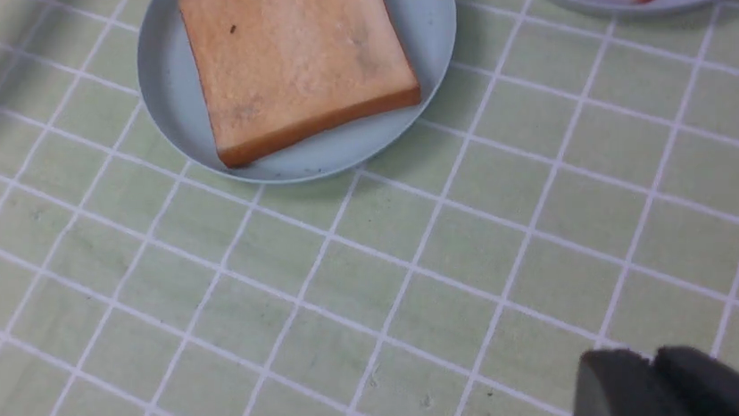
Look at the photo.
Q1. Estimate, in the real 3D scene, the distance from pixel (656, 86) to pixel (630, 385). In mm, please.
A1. Around 369mm.

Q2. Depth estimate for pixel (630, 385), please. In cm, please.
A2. Around 10.0cm.

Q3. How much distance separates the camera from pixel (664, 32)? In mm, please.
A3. Around 450mm.

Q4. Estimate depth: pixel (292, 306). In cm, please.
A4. Around 42.0cm.

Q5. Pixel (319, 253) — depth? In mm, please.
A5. Around 429mm.

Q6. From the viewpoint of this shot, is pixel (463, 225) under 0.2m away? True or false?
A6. False.

